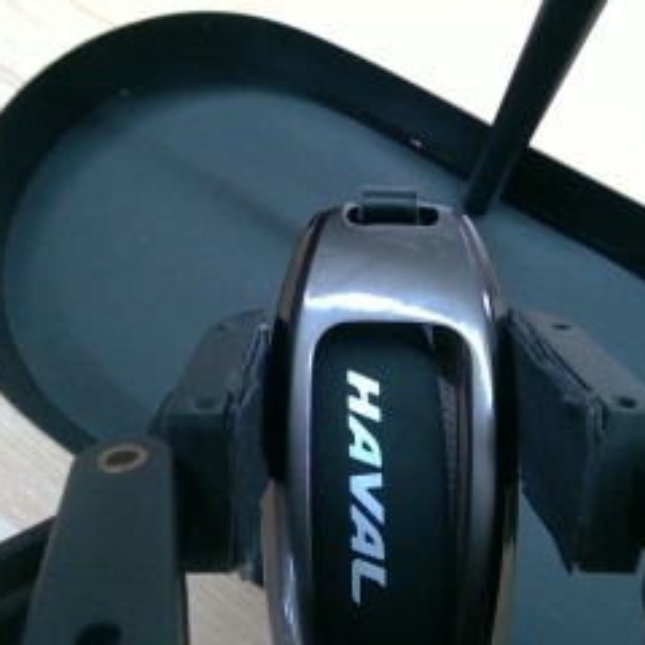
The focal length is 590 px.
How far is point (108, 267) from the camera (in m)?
0.211
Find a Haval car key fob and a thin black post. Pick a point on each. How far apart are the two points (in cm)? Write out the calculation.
Haval car key fob: pixel (385, 444), depth ≈ 8.8 cm
Thin black post: pixel (530, 92), depth ≈ 14.3 cm
Offset across the image ≈ 8.5 cm
Depth offset = 14.3 − 8.8 = 5.5 cm
Total distance = √(offset across the image² + depth offset²) = √(8.5² + 5.5²) = 10.1 cm
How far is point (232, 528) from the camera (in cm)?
7.4
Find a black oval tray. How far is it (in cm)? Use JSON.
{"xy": [38, 149], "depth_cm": 21.6}
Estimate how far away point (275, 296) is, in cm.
20.6
